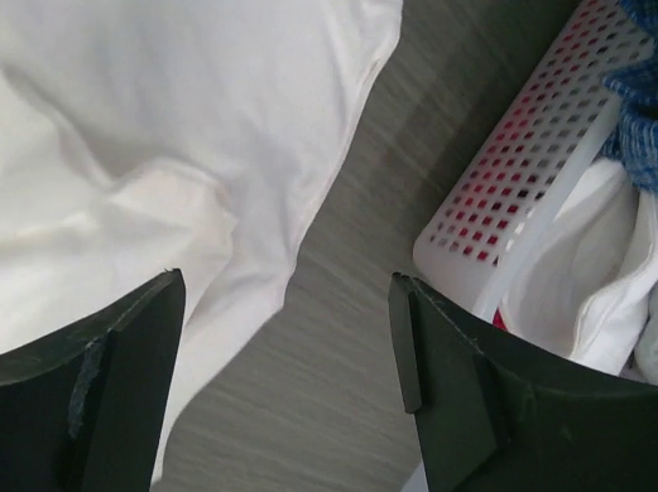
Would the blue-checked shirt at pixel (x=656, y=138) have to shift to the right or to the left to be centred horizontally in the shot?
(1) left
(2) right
1
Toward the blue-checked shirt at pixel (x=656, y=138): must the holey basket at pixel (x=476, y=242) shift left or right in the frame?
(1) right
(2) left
1
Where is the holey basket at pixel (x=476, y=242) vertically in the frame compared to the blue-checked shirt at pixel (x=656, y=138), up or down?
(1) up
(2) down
2
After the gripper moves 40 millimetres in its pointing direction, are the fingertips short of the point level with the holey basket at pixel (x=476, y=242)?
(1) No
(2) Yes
2
